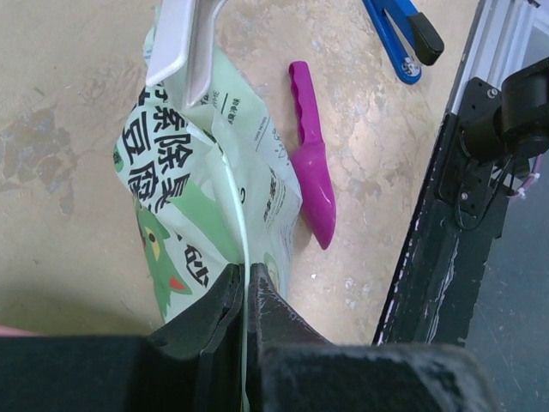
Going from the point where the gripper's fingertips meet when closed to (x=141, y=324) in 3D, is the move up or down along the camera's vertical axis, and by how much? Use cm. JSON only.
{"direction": "down", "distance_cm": 9.3}

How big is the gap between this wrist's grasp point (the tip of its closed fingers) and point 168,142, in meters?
0.096

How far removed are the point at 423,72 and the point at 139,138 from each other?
45.2 cm

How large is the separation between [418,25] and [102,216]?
0.439 m

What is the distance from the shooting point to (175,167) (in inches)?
7.77

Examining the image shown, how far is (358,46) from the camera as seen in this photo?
504 millimetres

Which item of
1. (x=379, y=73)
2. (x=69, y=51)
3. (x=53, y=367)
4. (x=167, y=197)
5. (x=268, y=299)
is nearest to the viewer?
(x=53, y=367)

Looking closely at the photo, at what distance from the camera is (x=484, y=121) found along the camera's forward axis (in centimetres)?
47.0

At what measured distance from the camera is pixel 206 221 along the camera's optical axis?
0.175 metres

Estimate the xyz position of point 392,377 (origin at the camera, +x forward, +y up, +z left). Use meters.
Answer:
(0.032, -0.015, -0.010)

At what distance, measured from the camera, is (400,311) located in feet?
1.463

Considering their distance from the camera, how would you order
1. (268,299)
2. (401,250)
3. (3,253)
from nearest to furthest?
(268,299), (3,253), (401,250)

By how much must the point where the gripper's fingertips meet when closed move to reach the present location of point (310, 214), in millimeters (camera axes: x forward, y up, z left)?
(245, 18, -48)

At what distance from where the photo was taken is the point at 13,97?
14.67 inches

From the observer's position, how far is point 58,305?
35.0cm

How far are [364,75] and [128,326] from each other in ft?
1.382

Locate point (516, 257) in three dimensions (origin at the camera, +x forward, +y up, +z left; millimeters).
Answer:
(503, -71, -330)

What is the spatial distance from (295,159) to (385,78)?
0.208 meters

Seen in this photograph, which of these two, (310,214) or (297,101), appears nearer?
(310,214)

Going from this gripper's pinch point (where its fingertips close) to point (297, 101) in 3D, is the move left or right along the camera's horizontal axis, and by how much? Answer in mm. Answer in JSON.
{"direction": "right", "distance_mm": 38}

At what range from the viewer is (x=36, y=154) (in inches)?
14.52

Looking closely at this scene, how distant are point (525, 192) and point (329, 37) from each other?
35.3cm

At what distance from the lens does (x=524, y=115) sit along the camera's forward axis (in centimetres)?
39.6

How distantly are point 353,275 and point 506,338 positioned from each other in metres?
0.225

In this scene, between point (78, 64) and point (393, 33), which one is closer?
point (78, 64)

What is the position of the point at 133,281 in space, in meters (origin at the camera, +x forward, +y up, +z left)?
(0.372, -0.078, 0.145)

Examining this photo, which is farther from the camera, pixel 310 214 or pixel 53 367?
pixel 310 214
